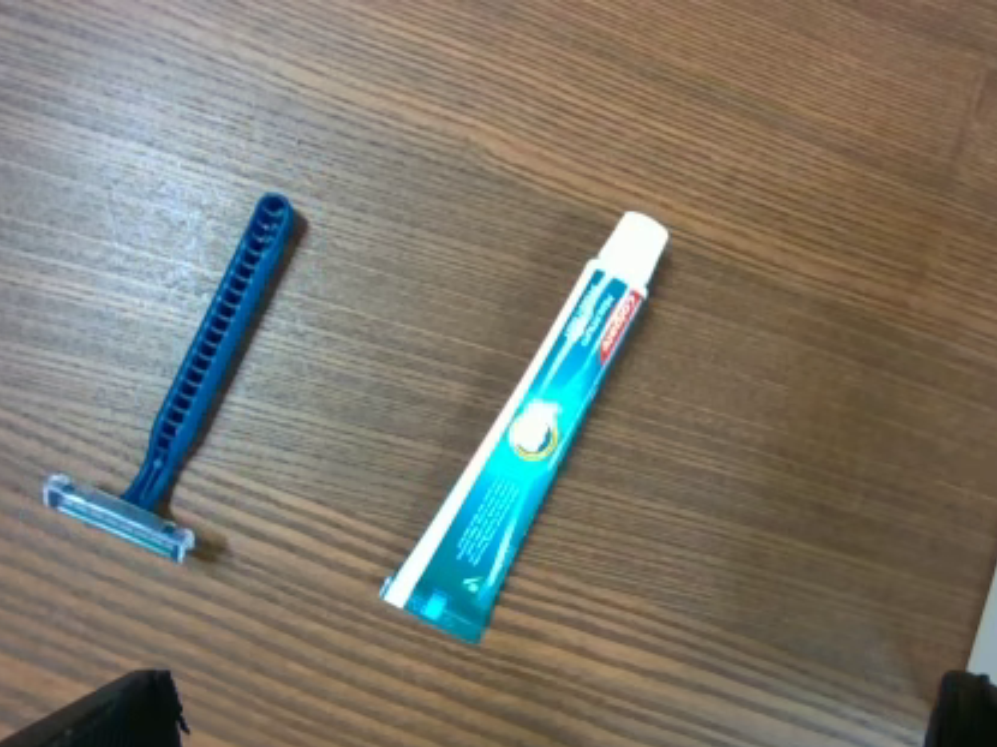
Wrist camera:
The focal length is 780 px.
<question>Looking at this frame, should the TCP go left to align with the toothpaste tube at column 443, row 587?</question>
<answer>Yes</answer>
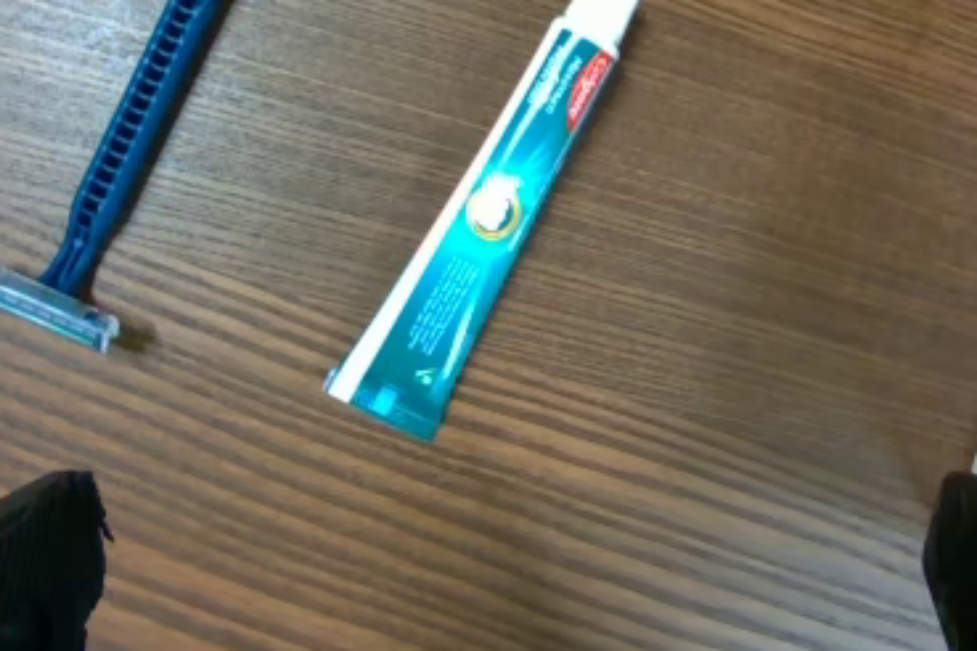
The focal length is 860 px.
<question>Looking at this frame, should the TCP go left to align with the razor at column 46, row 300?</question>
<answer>Yes</answer>
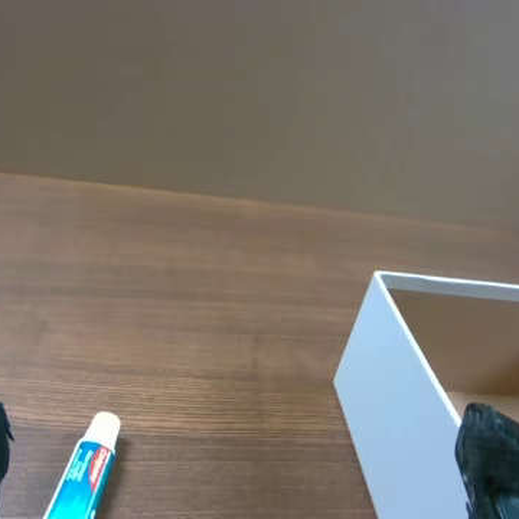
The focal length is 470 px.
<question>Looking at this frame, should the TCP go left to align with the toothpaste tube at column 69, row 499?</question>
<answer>Yes</answer>
